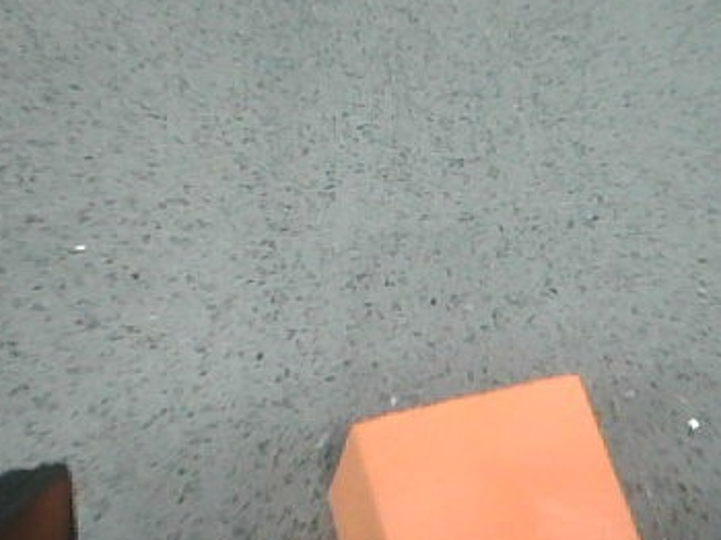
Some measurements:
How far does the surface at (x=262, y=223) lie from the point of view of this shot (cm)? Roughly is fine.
33 cm

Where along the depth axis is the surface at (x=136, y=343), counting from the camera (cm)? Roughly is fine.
30 cm

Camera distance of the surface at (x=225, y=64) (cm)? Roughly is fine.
36 cm

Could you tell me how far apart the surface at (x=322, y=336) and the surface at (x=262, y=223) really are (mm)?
45 mm

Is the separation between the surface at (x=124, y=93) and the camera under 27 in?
Yes

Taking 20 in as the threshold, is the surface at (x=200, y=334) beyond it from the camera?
No

